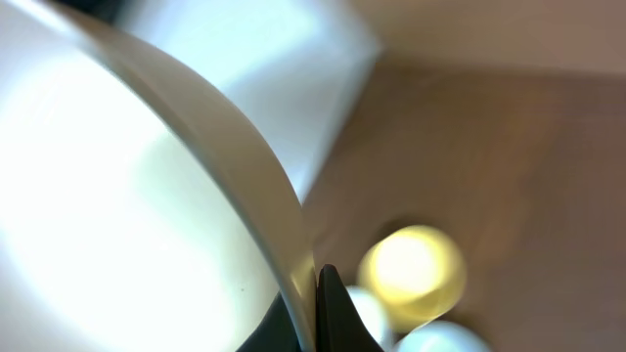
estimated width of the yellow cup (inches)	5.5
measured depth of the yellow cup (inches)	18.3
